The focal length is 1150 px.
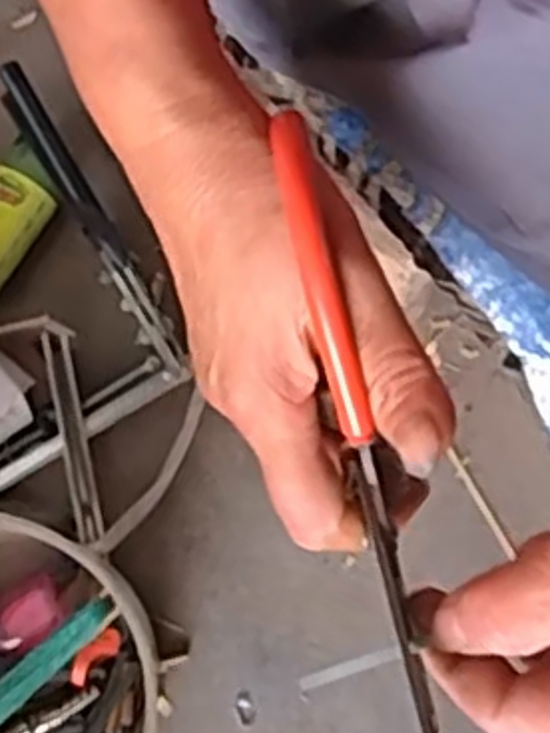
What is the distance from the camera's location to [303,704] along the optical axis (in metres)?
0.584

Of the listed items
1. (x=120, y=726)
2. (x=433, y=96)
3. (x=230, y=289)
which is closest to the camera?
(x=230, y=289)

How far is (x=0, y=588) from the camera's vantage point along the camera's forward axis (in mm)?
591

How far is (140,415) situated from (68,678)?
13.8 cm

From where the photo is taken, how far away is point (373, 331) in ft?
0.986

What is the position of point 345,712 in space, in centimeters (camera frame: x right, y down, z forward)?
(3.6, 17.5, 58.3)

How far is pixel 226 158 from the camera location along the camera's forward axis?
1.022 feet

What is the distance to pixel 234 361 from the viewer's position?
0.322 m

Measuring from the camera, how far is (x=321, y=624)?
0.596 meters

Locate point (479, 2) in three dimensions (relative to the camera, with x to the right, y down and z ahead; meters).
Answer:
(0.058, -0.103, 0.324)

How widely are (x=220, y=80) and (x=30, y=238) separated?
13.27 inches

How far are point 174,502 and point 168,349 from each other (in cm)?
8.2

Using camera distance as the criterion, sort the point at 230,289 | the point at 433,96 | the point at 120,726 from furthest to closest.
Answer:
the point at 120,726 > the point at 433,96 > the point at 230,289

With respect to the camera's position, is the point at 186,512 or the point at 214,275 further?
the point at 186,512

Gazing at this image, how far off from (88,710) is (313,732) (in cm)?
11.3

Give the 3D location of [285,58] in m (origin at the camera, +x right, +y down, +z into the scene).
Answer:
(0.004, -0.113, 0.422)

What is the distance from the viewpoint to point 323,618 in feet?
1.960

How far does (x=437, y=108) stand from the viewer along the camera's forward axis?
34.8 cm

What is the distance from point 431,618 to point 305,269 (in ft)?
0.340

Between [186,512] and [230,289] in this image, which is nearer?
[230,289]

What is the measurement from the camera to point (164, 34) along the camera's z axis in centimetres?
31.4

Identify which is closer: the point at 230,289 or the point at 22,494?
the point at 230,289

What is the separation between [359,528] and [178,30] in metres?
0.150
